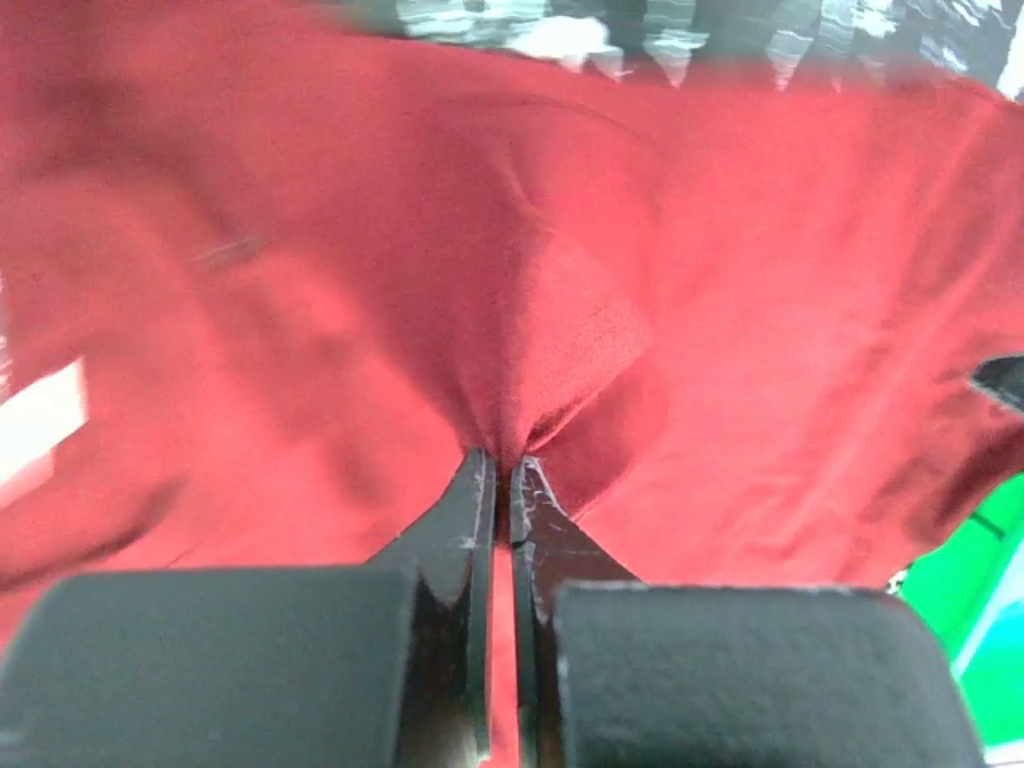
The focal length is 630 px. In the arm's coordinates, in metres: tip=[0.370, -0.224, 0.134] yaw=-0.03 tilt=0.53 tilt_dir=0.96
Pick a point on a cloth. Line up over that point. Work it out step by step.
Cloth: at (332, 260)
Spot straight below the gripper: (430, 337)
Error right in the picture ≈ -0.033 m
Error up in the picture ≈ 0.026 m
Picture right, in the arm's axes = (cos(yaw), sin(yaw)) = (cos(-0.03), sin(-0.03)) = (1.000, -0.030)
Picture up, in the arm's axes = (-sin(yaw), cos(yaw)) = (0.030, 1.000)
Move = error right × picture right + error up × picture up = -0.033 × (1.000, -0.030) + 0.026 × (0.030, 1.000) = (-0.032, 0.027) m
Target = tip + move = (0.370, -0.224) + (-0.032, 0.027) = (0.338, -0.197) m
Distance to move = √((-0.032)² + 0.027²) = 0.042 m
Lined up before the move (within 0.02 m)? 0.042 ≥ 0.02, so no
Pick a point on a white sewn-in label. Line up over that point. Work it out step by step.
White sewn-in label: at (44, 415)
Spot straight below the gripper: (430, 337)
Error right in the picture ≈ -0.143 m
Error up in the picture ≈ -0.028 m
Picture right, in the arm's axes = (cos(yaw), sin(yaw)) = (cos(-0.03), sin(-0.03)) = (1.000, -0.030)
Picture up, in the arm's axes = (-sin(yaw), cos(yaw)) = (0.030, 1.000)
Move = error right × picture right + error up × picture up = -0.143 × (1.000, -0.030) + (-0.028) × (0.030, 1.000) = (-0.144, -0.024) m
Target = tip + move = (0.370, -0.224) + (-0.144, -0.024) = (0.226, -0.248) m
Distance to move = √((-0.144)² + (-0.024)²) = 0.146 m
Lined up before the move (within 0.02 m)? 0.146 ≥ 0.02, so no
